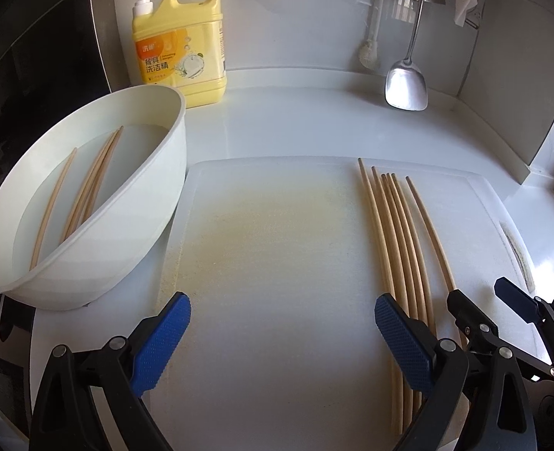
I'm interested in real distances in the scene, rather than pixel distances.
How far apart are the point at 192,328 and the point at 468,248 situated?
241 millimetres

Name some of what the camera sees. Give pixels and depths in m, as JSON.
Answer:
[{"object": "white basin", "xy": [130, 248], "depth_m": 0.141}, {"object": "yellow soap bottle", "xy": [179, 41], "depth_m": 0.238}, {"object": "white cutting board", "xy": [283, 259], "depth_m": 0.163}]

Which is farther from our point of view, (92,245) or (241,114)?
(241,114)

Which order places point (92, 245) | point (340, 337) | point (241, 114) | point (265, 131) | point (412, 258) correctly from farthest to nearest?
point (241, 114) > point (265, 131) > point (412, 258) > point (340, 337) > point (92, 245)

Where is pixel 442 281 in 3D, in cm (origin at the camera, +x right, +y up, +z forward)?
(13.0, -4.3, 14.9)

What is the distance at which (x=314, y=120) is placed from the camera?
302mm

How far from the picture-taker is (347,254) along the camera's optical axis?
165 mm

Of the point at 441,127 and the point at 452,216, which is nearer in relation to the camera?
the point at 452,216

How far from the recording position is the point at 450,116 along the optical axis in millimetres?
388

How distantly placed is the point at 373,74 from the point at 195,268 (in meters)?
0.469

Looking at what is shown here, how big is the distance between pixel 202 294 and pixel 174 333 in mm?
59

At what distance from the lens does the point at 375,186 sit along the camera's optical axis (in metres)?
0.207

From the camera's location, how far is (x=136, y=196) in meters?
0.126

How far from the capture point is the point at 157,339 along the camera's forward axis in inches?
2.91

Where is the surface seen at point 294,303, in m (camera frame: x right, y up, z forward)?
(0.011, -0.050, 0.144)

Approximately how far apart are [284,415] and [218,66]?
410 millimetres

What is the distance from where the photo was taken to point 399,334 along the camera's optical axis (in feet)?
0.258

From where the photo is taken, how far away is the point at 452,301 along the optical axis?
5.01 inches
